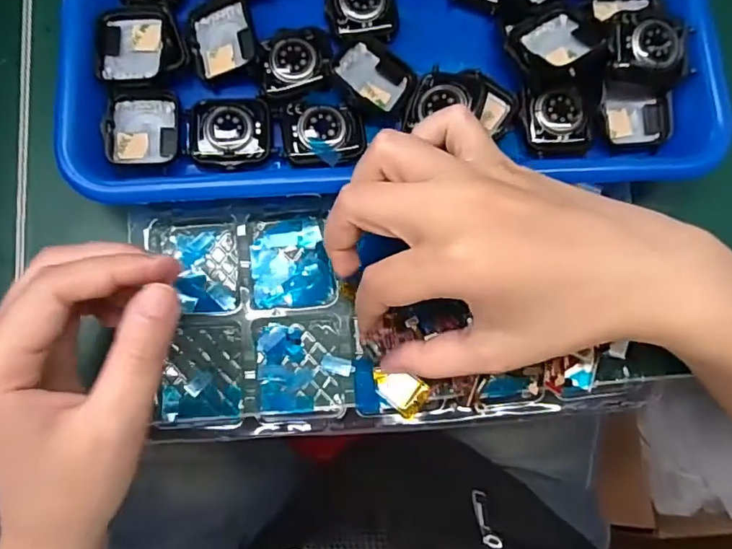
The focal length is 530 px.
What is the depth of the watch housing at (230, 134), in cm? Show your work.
Edge pixels: (188, 134), (271, 134)
True size ≈ 4.2 cm
Size in pixels = 271 - 188 = 83 px
Depth = focal length × true size / size in pixels = 530 × 4.2 / 83 = 26.8 cm
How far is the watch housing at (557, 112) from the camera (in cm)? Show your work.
Edge pixels: (561, 79), (561, 156)
True size ≈ 4.0 cm
Size in pixels = 156 - 79 = 77 px
Depth = focal length × true size / size in pixels = 530 × 4.0 / 77 = 27.5 cm
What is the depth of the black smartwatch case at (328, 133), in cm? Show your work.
Edge pixels: (281, 132), (364, 132)
True size ≈ 4.2 cm
Size in pixels = 364 - 281 = 83 px
Depth = focal length × true size / size in pixels = 530 × 4.2 / 83 = 26.8 cm
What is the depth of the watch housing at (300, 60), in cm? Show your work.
Edge pixels: (295, 29), (295, 98)
True size ≈ 3.6 cm
Size in pixels = 98 - 29 = 69 px
Depth = focal length × true size / size in pixels = 530 × 3.6 / 69 = 27.7 cm
